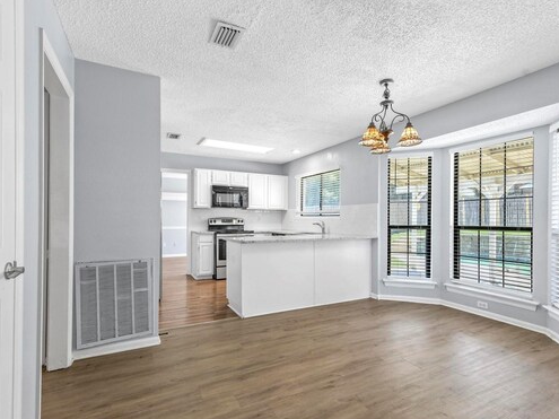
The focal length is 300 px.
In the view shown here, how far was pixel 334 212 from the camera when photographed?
5608 mm

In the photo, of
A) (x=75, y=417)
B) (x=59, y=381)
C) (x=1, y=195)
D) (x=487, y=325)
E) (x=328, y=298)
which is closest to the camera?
(x=1, y=195)

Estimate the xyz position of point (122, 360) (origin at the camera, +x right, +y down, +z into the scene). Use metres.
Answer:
(-1.32, 1.28, 2.56)

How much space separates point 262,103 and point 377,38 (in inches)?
63.9

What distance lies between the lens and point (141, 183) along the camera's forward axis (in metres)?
2.89

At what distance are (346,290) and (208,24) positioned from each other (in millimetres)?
3653

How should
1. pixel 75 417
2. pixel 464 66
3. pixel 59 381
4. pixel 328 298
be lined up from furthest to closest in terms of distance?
pixel 328 298 → pixel 464 66 → pixel 59 381 → pixel 75 417

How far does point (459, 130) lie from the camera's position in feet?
11.5

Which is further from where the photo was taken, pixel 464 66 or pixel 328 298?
pixel 328 298

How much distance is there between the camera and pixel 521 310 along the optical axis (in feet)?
11.0

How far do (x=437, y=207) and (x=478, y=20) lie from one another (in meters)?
2.65

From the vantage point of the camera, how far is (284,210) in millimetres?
7240

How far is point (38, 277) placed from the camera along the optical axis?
1.67 metres

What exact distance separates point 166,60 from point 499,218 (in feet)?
13.4

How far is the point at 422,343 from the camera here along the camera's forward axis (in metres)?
2.87

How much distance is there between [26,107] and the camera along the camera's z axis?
1474mm

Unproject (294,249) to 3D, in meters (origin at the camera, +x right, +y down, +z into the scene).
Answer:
(0.20, 0.53, 4.05)

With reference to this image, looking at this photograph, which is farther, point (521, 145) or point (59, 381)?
point (521, 145)

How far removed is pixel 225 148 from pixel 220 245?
1874mm

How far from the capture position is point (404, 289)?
14.4ft

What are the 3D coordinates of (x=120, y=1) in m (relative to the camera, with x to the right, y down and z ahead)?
(-1.02, -1.33, 2.01)

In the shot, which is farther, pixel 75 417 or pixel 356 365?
pixel 356 365

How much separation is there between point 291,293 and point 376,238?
1560mm
